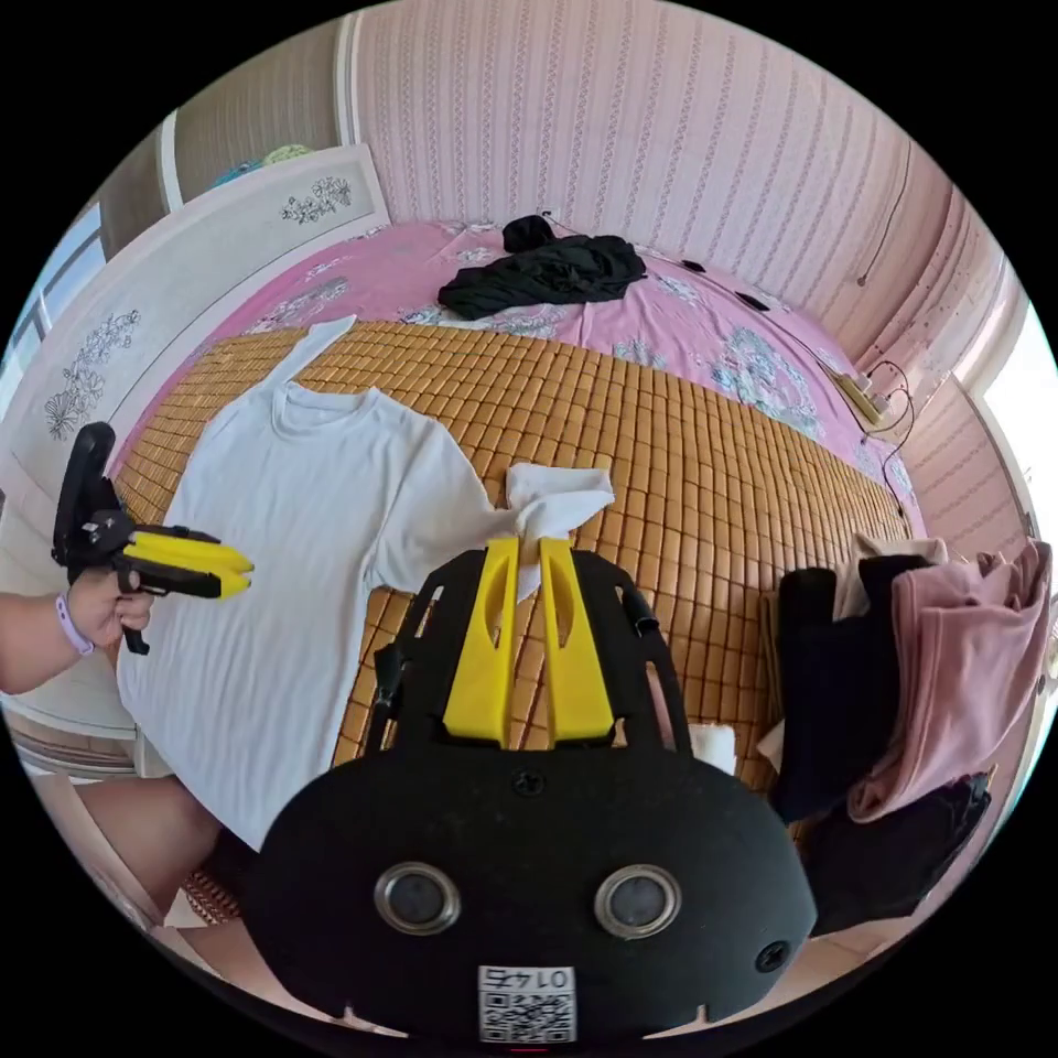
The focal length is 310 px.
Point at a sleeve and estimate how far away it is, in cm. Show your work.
Pixel: (439, 513)
Endpoints: (375, 551), (476, 474)
Span in pixels = √((476 - 375)² + (551 - 474)²) = 127 px
True span ≈ 13.6 cm
Distance from the camera = focal length × true span / span in pixels = 310 × 13.6 / 127 = 33.2 cm
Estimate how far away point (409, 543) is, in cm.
30.7
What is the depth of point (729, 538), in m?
0.33
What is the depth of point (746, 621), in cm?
29.1
